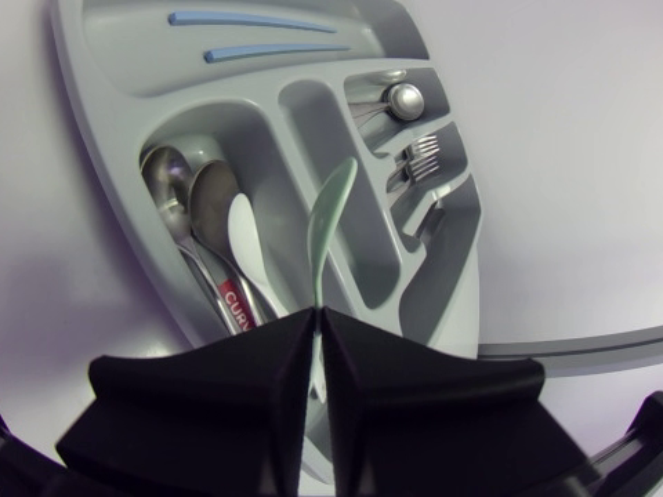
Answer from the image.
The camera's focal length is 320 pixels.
**between point 140,51 and point 482,60 which is further from camera**
Point 482,60

**From where this photo was taken, how far away is point 149,138 in millimetres?**
89 millimeters

**is point 170,213 further away than 300 millimeters from cam
Yes or no?**
No

**Who is nearer to the camera, point 517,151 or point 236,246?**
Point 236,246

